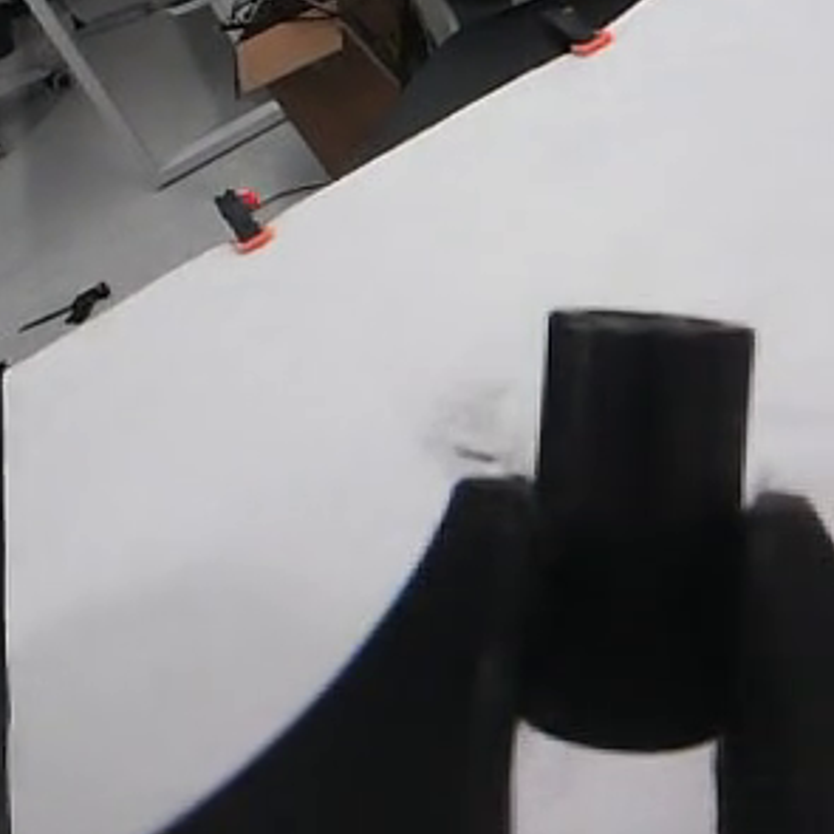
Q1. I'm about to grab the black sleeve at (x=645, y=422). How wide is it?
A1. 16 millimeters.

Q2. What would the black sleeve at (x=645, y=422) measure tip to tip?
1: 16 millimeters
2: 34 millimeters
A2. 2

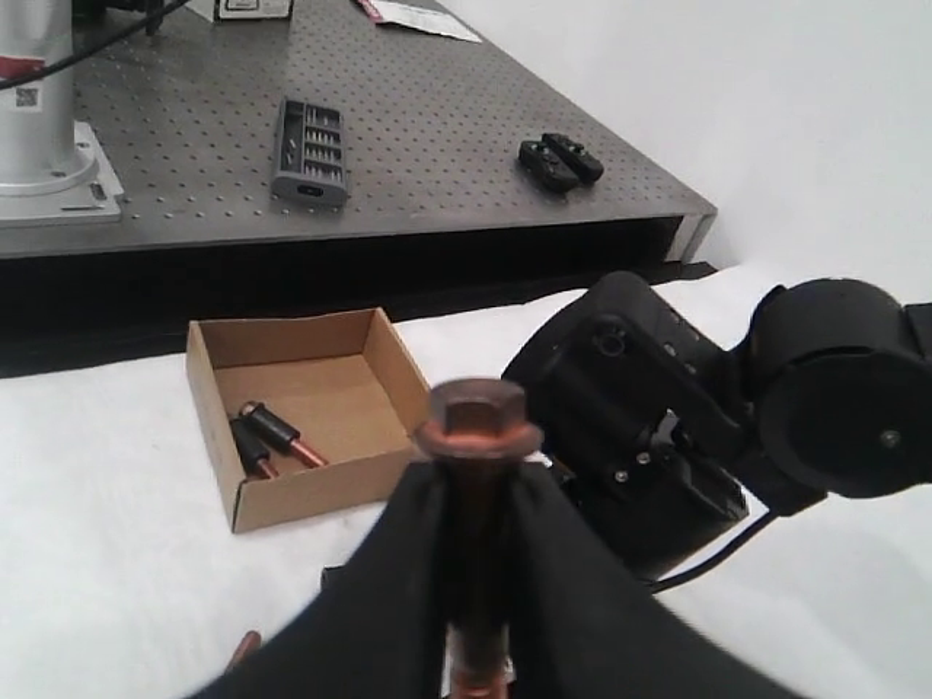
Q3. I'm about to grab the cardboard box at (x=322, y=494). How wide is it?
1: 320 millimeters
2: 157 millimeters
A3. 2

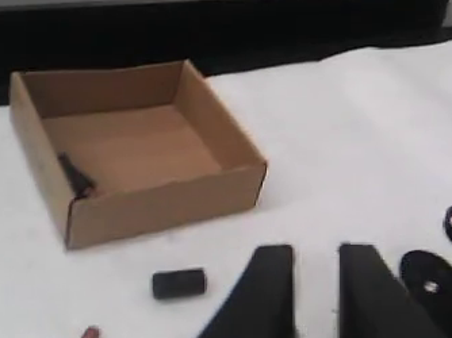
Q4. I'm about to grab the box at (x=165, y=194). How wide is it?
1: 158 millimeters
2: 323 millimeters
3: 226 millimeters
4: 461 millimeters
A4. 1

